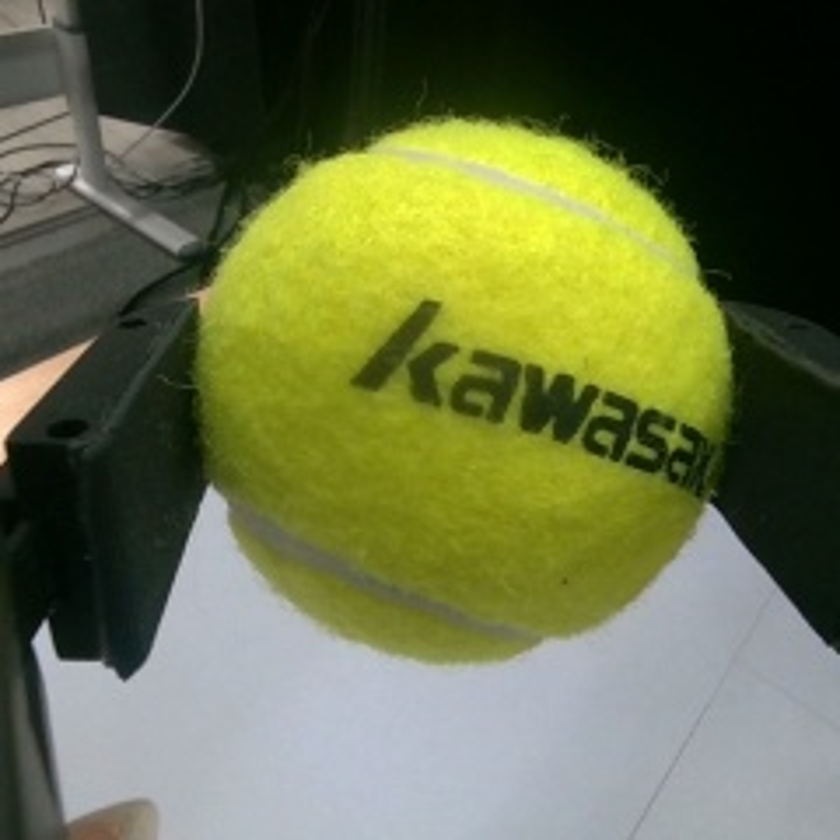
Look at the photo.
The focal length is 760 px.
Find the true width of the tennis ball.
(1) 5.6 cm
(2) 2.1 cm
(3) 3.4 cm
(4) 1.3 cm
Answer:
1
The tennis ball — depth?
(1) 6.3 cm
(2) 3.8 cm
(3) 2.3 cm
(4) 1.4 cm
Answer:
1
